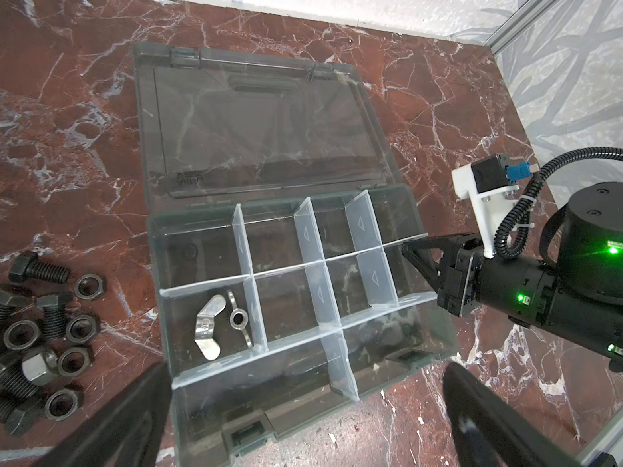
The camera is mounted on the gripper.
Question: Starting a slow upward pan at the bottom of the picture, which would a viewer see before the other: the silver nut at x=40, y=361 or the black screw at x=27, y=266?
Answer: the silver nut

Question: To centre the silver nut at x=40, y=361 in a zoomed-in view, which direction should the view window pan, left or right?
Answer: left

